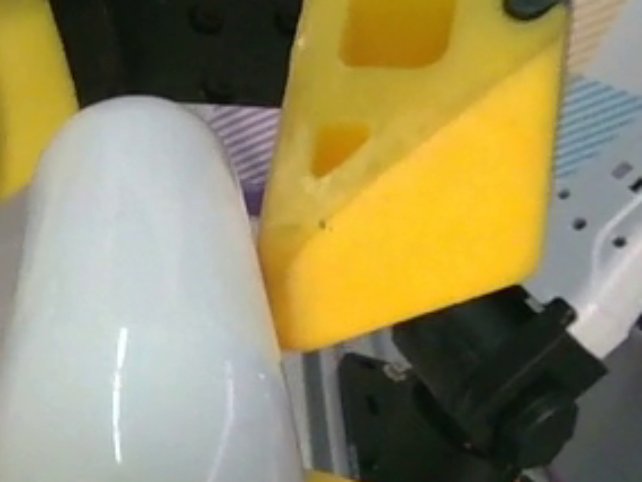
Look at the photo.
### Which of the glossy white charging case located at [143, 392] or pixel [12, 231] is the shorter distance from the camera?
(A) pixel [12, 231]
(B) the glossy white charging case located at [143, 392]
(B) the glossy white charging case located at [143, 392]

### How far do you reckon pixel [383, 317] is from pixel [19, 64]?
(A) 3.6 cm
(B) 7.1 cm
(B) 7.1 cm

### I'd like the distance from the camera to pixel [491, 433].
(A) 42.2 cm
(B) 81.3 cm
(A) 42.2 cm

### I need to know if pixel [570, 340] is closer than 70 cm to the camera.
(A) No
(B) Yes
(B) Yes

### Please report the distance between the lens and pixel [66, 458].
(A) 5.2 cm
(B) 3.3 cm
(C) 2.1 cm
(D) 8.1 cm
(A) 5.2 cm

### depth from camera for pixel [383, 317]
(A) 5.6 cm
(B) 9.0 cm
(B) 9.0 cm

